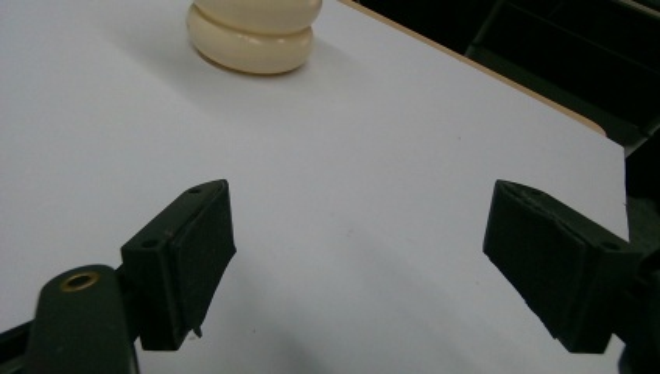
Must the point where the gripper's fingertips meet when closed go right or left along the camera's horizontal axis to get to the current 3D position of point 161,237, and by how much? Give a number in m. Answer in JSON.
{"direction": "left", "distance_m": 0.042}

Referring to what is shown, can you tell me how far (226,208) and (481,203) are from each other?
7.35 inches

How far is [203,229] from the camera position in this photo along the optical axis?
7.9 cm

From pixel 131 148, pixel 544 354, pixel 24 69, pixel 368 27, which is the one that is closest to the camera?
pixel 544 354

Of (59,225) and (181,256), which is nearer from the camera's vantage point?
(181,256)

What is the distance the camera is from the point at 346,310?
15.2 cm

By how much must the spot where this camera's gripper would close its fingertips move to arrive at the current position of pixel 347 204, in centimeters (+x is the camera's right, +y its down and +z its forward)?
(0.2, 0.4, 8.4)

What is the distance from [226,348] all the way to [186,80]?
0.621 feet

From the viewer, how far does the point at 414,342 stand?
150 millimetres

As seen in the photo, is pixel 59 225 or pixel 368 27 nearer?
pixel 59 225

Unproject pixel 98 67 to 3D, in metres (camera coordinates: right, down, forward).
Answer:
(-0.156, -0.081, 0.227)

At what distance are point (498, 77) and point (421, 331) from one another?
16.05 inches

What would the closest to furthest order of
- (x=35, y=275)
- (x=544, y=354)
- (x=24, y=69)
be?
1. (x=35, y=275)
2. (x=544, y=354)
3. (x=24, y=69)

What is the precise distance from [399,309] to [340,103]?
0.169 meters

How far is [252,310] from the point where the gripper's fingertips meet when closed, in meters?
0.067

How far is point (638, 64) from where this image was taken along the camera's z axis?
3.877 feet

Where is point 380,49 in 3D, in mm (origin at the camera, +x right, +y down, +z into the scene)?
(56, -151, 371)

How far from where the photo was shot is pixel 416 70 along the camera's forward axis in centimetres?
35.1

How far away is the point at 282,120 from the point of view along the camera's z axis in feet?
0.774

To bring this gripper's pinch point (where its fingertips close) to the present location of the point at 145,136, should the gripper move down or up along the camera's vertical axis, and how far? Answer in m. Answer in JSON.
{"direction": "up", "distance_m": 0.036}

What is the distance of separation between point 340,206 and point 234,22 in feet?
0.493

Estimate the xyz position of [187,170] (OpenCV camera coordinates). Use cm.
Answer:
(-7.8, -0.9, 18.5)

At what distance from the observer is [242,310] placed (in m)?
0.140

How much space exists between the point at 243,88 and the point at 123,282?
0.209 meters

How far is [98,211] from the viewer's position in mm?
155

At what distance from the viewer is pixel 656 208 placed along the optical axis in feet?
5.224

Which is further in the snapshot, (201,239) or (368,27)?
(368,27)
